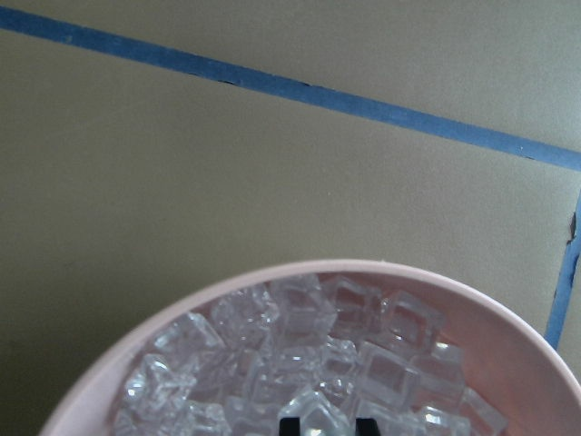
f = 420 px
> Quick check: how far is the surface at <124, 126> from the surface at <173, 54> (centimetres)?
About 4.4 cm, straight-line.
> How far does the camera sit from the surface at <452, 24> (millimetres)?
Somewhere near 224 mm.
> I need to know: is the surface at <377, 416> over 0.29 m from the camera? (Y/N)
N
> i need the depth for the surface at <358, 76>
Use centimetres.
Roughly 22.0 cm from the viewpoint.
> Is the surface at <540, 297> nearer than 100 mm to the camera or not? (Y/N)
N
